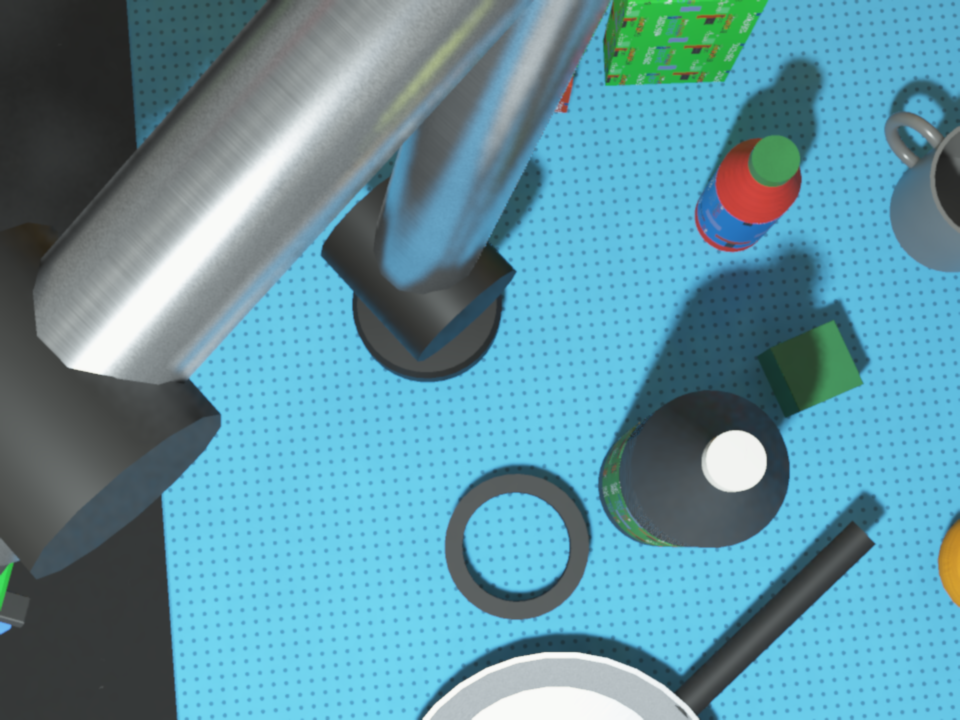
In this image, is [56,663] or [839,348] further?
[56,663]

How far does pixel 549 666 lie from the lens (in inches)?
38.95

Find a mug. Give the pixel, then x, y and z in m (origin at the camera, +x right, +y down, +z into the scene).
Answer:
[919,198], at (0.301, -0.111, 0.993)

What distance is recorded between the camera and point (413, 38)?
17.12 inches

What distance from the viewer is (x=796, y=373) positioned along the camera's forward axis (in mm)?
999

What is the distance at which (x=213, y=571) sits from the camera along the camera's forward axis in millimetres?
1030

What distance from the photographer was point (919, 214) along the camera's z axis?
1.000 m

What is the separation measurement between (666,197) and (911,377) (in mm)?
220

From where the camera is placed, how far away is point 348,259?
850 millimetres

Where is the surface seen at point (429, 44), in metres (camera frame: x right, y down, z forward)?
(-0.015, -0.095, 0.438)

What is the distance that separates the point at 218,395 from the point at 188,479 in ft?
0.209

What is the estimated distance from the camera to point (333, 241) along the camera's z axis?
2.792 feet

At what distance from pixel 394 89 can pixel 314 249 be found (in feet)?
2.050

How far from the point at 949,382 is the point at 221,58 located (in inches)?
28.97

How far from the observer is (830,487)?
3.406 ft

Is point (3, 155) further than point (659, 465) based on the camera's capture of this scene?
Yes

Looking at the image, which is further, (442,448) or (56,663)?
(56,663)

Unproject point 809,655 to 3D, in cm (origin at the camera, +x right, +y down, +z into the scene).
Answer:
(23.3, 20.9, 102.3)
